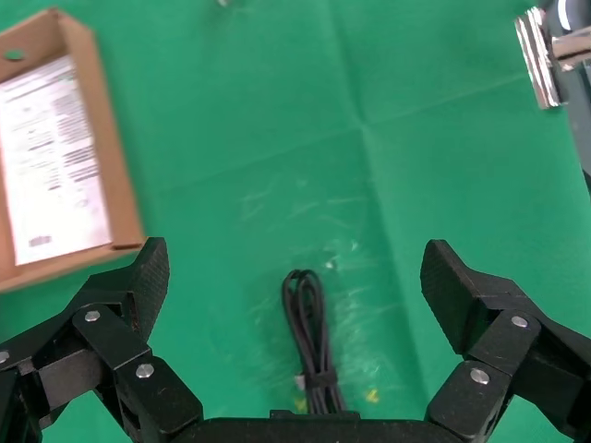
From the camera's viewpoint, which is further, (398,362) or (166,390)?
(398,362)

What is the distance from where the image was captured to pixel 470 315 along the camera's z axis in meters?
0.121

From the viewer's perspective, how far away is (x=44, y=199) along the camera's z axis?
1.367 feet

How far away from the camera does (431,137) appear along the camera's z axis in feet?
1.114

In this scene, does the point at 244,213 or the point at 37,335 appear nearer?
the point at 37,335

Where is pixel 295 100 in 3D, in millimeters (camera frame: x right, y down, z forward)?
(0, -110, 365)

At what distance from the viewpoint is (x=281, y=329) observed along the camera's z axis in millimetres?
359

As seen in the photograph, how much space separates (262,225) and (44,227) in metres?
0.244

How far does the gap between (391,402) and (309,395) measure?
0.225 ft

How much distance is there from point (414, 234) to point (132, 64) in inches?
12.69

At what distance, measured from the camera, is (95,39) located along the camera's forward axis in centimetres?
41.3

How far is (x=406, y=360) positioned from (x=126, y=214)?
287 mm

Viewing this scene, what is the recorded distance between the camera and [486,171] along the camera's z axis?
330 millimetres

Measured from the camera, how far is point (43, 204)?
416 mm

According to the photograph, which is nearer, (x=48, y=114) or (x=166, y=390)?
(x=166, y=390)

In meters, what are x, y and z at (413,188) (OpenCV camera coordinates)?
(0.098, -0.027, 0.341)

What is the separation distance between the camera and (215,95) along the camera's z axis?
382 millimetres
